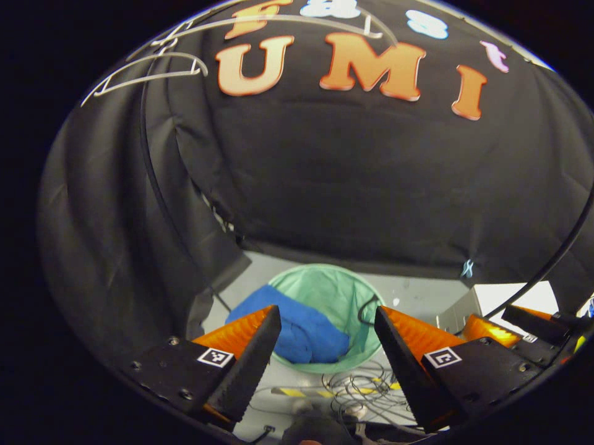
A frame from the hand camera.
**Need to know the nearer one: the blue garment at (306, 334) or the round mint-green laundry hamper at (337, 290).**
The blue garment

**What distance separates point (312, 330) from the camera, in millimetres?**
583 mm

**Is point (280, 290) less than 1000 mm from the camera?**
Yep

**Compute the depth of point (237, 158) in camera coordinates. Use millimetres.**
841 mm

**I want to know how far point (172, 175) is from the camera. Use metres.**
0.806 m

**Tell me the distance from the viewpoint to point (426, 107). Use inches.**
18.7 in

